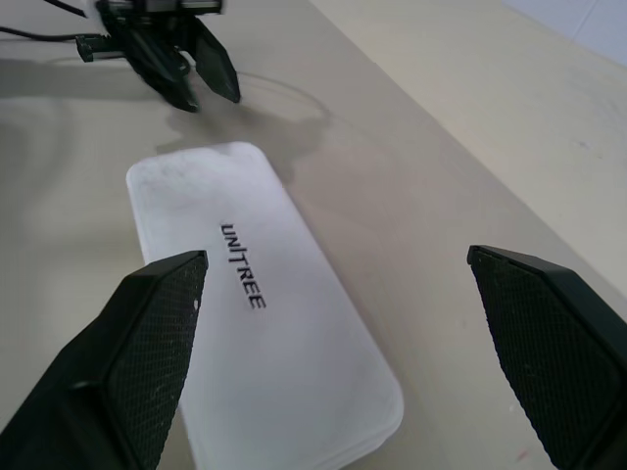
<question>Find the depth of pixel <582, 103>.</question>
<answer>Roughly 45.2 centimetres.</answer>
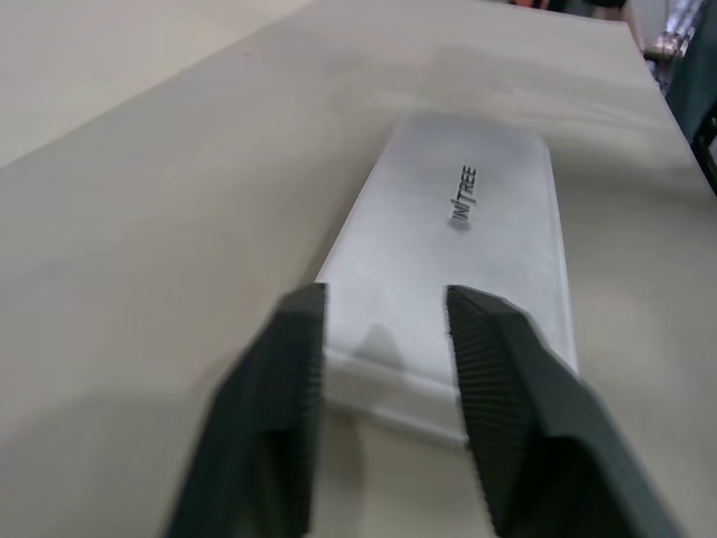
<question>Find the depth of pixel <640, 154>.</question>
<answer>Roughly 29.9 centimetres.</answer>
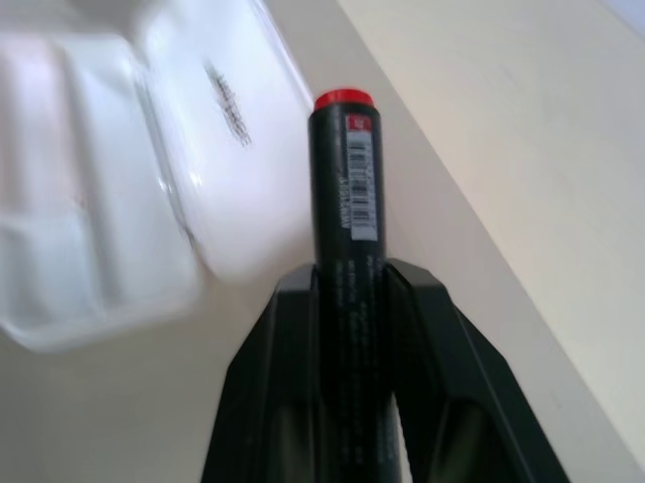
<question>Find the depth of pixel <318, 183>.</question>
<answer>Roughly 9.1 centimetres.</answer>
